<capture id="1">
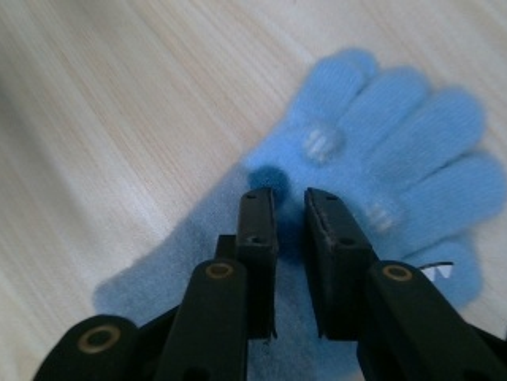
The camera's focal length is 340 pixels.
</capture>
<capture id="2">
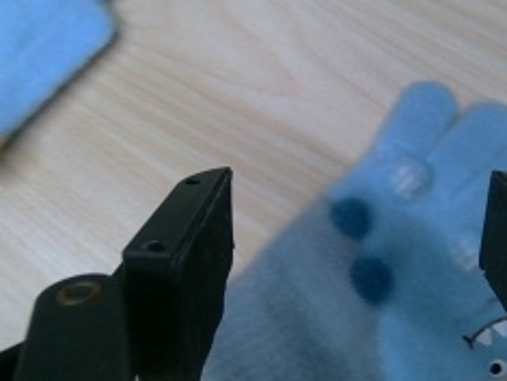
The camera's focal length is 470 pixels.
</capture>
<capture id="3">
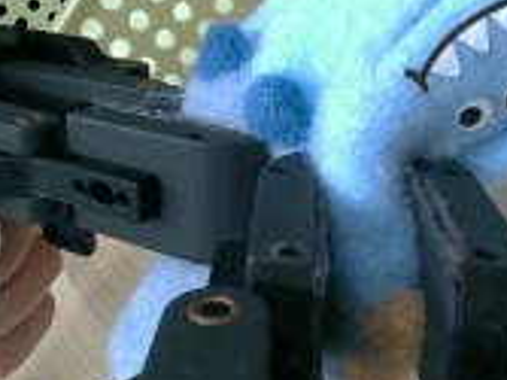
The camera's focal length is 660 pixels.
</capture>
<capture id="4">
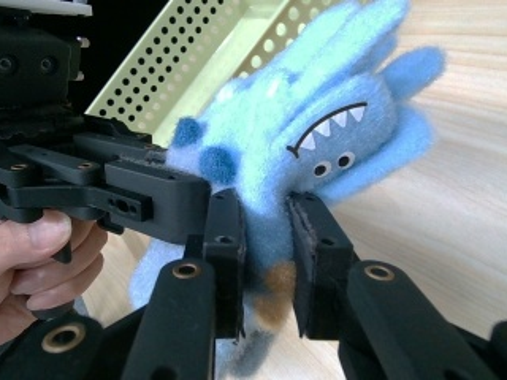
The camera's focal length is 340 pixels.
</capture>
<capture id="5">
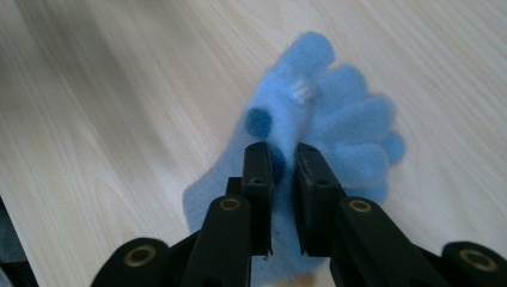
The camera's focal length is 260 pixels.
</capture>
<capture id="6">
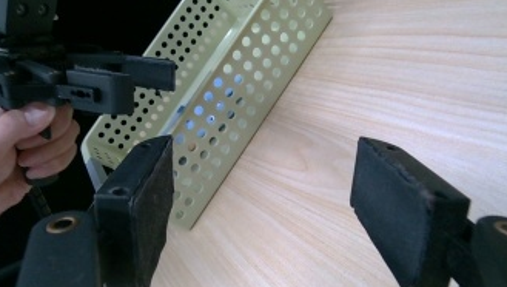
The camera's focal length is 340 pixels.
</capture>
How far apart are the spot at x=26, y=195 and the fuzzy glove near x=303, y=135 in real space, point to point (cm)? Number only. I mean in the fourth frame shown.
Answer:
10.0
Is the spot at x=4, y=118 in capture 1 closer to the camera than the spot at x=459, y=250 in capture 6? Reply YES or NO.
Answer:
NO
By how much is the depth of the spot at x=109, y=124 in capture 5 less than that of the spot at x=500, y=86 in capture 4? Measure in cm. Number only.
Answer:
3.1
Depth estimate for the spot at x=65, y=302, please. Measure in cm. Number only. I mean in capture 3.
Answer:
34.7
